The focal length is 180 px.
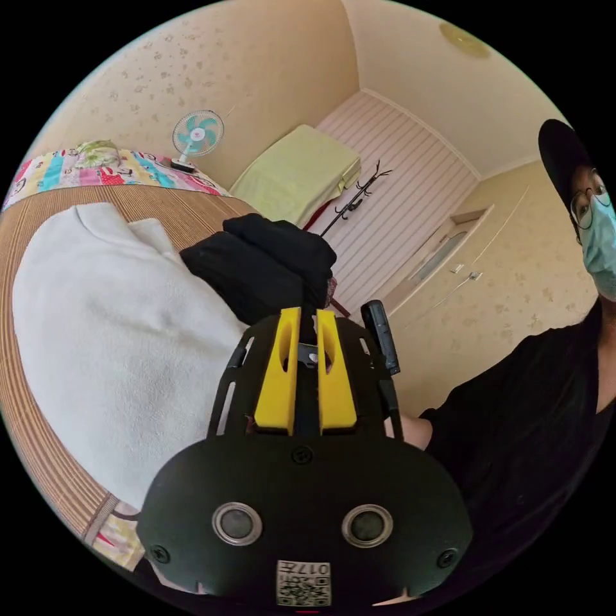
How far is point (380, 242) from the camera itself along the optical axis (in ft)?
6.615

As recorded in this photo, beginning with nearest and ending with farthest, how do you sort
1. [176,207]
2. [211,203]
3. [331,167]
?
1. [176,207]
2. [211,203]
3. [331,167]

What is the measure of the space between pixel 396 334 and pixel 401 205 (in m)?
1.697

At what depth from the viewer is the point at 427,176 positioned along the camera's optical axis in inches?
63.37

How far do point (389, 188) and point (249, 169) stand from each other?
167.0 centimetres

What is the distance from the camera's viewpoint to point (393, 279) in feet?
6.876

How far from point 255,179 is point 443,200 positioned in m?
2.309

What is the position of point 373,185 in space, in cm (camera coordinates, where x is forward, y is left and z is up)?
(179.5, -73.8, 154.5)

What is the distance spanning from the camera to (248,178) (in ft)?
5.333

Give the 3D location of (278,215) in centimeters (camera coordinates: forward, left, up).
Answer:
(177.7, 36.0, 105.8)

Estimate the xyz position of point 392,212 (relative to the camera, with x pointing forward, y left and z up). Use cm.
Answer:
(187.6, -97.6, 122.6)

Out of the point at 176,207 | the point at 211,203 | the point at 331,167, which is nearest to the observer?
the point at 176,207

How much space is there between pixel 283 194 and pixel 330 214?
0.607m

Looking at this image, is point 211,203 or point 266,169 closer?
point 211,203

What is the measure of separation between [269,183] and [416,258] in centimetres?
194.8

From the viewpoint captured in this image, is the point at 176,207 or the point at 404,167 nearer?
the point at 176,207

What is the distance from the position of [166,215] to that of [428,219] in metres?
2.542

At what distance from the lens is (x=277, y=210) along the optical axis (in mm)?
1758

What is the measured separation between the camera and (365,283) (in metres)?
2.189

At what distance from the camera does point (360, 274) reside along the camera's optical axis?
7.103 ft

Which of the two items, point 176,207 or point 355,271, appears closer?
point 176,207

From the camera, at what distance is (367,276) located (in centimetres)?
216.0

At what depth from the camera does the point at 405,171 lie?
5.440 feet
